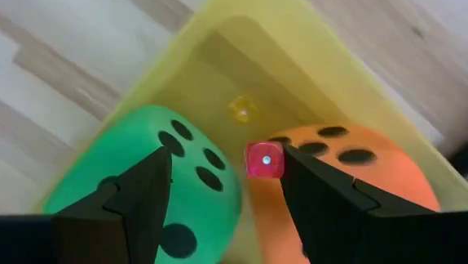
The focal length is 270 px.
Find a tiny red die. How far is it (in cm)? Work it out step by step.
Position in the image: (262, 166)
Edge pixels: (245, 160), (284, 160)
Size in the image = 284 − 245 = 39 px
Physical size ≈ 1.5 cm
Depth = focal length × physical size ÷ size in the image = 270 × 1.5 ÷ 39 = 10.4 cm
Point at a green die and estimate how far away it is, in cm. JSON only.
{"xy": [199, 207], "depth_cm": 11.6}
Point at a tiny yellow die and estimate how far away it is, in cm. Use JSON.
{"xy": [241, 109], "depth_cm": 18.2}
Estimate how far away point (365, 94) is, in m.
0.18
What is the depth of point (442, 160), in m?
0.19
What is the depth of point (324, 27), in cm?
16.5
